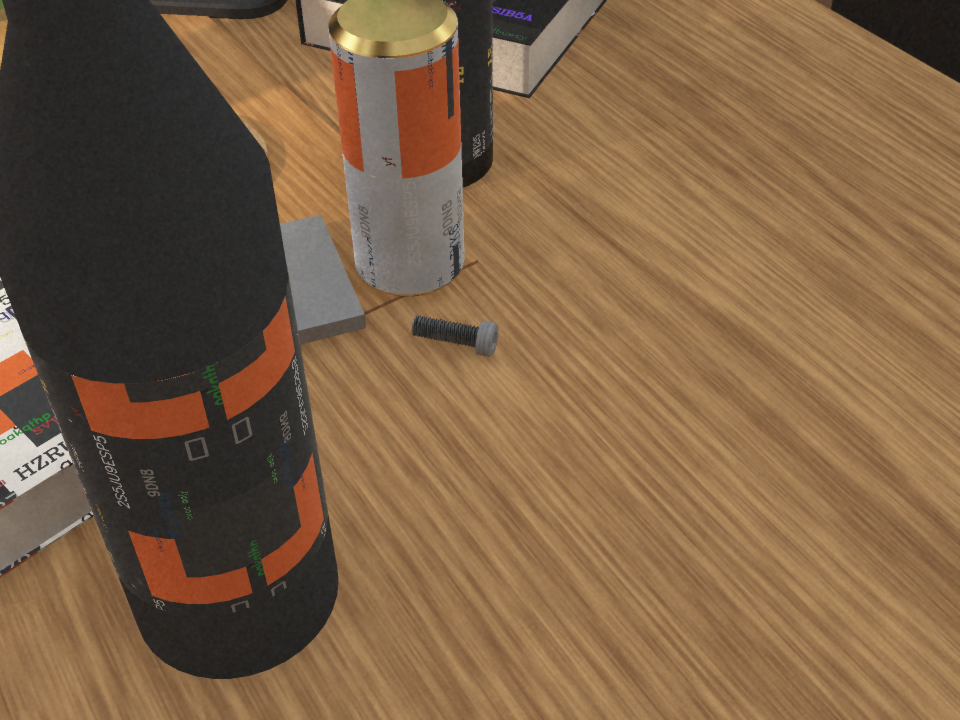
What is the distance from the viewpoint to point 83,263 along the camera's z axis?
0.930ft

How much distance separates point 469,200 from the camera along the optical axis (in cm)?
61.3

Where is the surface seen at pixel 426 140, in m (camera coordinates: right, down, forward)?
(-0.023, -0.092, 0.494)

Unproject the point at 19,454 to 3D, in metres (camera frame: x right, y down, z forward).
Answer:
(-0.175, 0.036, 0.445)

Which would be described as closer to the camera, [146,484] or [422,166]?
[146,484]

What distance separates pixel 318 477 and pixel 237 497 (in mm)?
46

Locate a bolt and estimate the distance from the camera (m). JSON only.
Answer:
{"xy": [458, 333], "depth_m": 0.525}

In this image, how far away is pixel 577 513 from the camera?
46.6 centimetres

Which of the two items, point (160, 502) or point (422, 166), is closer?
point (160, 502)

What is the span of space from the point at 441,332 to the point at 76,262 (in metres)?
0.26

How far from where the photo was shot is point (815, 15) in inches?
29.39

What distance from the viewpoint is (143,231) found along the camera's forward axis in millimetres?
283

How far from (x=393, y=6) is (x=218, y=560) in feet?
0.79

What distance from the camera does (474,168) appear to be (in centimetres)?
61.4

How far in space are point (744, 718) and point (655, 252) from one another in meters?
0.25

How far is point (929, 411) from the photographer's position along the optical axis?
502 millimetres

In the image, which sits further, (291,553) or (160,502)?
(291,553)

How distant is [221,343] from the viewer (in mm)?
313
